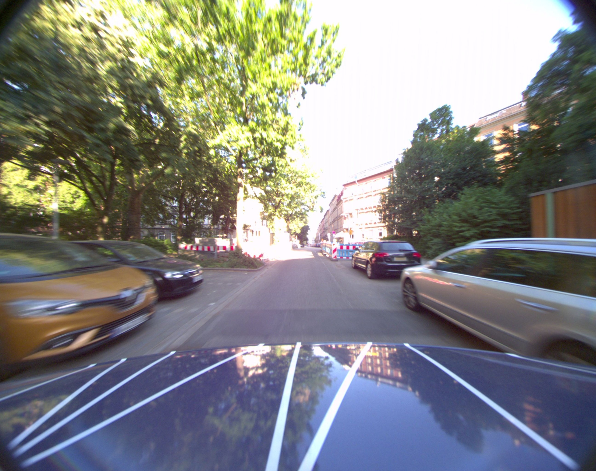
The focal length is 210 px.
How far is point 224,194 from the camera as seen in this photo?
18.8 m

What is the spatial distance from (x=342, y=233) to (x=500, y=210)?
4145 centimetres

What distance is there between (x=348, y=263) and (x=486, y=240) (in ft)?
21.8

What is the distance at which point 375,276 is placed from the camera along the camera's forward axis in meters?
7.21

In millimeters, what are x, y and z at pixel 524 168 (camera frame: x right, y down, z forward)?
(10465, -3192, 9715)

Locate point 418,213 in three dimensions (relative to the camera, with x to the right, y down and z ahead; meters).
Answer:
(8.80, -1.80, 15.42)

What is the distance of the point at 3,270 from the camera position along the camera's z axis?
2.65m

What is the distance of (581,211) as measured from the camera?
6049 millimetres

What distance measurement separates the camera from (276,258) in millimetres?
15537

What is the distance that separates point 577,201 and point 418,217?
28.7 feet

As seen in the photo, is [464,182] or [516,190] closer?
[516,190]

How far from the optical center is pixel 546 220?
22.8 feet

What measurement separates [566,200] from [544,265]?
7.32 m

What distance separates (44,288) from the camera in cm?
263

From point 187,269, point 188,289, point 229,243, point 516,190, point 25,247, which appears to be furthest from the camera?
point 229,243

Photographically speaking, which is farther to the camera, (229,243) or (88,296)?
(229,243)

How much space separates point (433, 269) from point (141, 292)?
4.94 m

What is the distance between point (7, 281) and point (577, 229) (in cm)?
1235

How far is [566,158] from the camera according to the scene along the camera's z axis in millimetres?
9541

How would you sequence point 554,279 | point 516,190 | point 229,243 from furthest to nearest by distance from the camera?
point 229,243
point 516,190
point 554,279

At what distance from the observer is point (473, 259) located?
2972 millimetres

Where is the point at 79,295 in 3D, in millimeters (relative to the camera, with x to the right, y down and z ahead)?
(-2835, 747, 2703)

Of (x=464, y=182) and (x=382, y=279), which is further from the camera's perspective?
(x=464, y=182)
